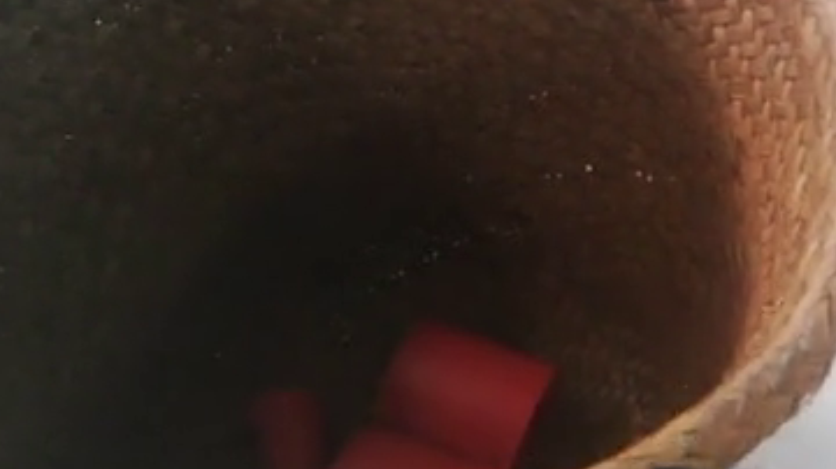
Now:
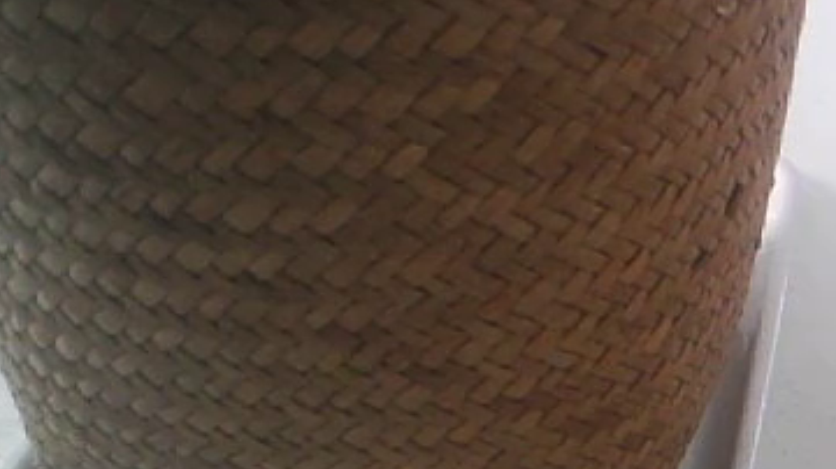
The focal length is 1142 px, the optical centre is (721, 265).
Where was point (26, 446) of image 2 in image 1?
out of view
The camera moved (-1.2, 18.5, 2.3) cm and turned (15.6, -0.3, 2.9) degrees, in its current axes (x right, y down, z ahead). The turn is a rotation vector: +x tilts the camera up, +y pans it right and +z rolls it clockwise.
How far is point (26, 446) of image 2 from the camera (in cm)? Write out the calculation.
Same point in image 1: out of view, so can't triangulate
Depth: about 32.7 cm
